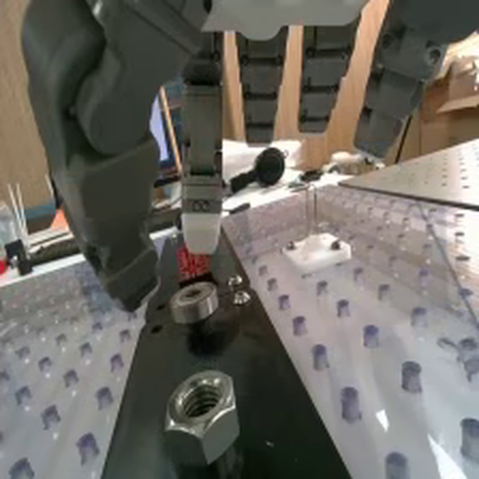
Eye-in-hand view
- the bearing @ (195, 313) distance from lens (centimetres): 13.7
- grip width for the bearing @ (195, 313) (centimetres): 2.2
